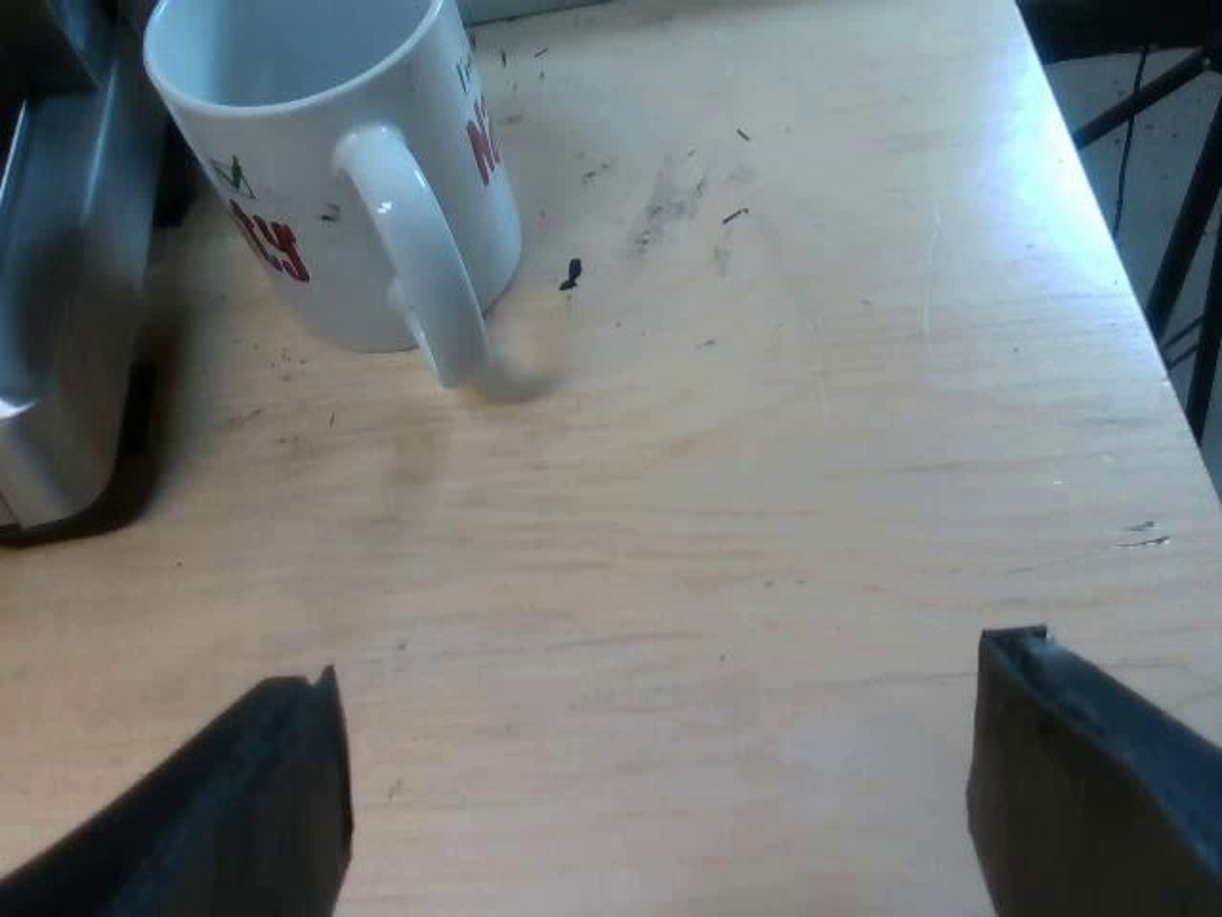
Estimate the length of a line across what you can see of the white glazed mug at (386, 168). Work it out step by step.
True size ~ 7.6 cm
Edge pixels: (231, 215), (493, 137)
Apparent size = sqrt((493 - 231)**2 + (215 - 137)**2) = 273 px
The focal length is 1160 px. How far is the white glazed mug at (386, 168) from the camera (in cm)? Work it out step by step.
Distance from the camera = focal length * true size / apparent size = 1160 * 7.6 / 273 = 32.3 cm
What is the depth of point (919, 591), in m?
0.30
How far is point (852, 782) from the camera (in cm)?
27.3
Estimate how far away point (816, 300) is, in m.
0.35
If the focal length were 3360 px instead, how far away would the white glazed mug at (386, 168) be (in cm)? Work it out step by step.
Distance from the camera = focal length * true size / apparent size = 3360 * 7.6 / 273 = 93.5 cm
